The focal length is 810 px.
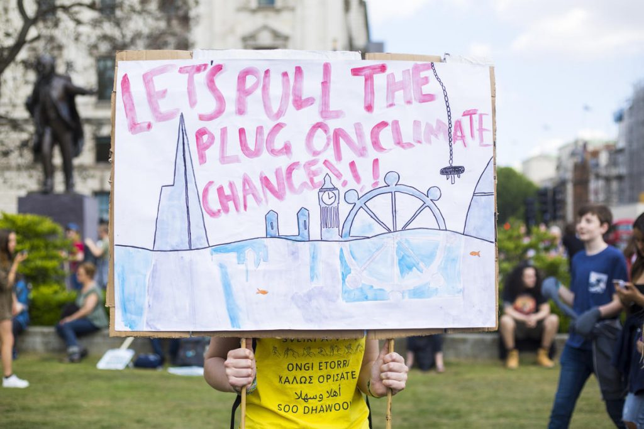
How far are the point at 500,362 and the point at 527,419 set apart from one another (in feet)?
11.1

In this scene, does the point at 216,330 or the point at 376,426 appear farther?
the point at 376,426

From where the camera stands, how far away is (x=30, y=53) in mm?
22266

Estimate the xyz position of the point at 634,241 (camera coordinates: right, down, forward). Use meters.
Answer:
(1.85, 0.16, 4.78)

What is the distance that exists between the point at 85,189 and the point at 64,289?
79.9 feet

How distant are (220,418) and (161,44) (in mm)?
18140

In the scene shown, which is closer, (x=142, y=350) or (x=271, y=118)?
(x=271, y=118)

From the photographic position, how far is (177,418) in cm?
727

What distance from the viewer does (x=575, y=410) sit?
7840 millimetres

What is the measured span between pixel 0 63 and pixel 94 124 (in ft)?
45.3

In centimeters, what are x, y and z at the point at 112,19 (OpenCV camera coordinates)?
(-558, -519, 2144)

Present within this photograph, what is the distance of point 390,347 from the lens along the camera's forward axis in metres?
2.90

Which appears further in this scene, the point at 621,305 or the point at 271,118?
the point at 621,305

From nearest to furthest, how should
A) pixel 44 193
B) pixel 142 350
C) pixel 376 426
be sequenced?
1. pixel 376 426
2. pixel 142 350
3. pixel 44 193

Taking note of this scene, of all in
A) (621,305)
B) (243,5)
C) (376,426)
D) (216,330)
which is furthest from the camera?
(243,5)

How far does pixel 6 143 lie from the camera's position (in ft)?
79.0

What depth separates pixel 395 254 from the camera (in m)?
2.96

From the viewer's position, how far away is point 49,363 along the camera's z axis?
10141 millimetres

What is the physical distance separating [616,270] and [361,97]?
323cm

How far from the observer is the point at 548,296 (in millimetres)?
6523

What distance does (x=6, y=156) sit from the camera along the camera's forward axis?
22156 millimetres

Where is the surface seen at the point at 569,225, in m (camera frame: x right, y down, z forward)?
(3.30, 0.14, 10.74)

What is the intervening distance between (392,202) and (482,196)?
1.10 feet
